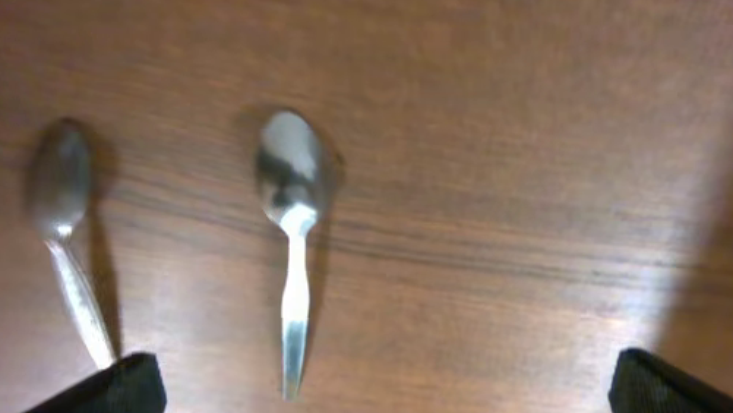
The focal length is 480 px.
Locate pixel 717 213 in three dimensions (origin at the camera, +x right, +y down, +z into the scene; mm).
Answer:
(135, 3, 174)

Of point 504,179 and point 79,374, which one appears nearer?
point 504,179

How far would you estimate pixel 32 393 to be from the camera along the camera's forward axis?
0.797ft

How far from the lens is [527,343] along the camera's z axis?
206 mm

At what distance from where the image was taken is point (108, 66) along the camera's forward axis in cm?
17.4

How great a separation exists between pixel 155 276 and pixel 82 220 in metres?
0.04

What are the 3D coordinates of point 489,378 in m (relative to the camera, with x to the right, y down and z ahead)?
(0.057, 0.079, 0.215)

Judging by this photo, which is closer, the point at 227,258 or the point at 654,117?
the point at 654,117

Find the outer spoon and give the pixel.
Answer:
(62, 185)

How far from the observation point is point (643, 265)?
0.610ft

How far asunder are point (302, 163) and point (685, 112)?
13.9cm

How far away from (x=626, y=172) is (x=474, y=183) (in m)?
0.06

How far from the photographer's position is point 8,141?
189 millimetres

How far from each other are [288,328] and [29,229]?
0.12 metres

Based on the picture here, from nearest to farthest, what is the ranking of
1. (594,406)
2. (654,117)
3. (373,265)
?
(654,117), (373,265), (594,406)

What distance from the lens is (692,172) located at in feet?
0.55

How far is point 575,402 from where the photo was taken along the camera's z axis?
217 mm

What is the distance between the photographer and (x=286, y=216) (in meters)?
0.19
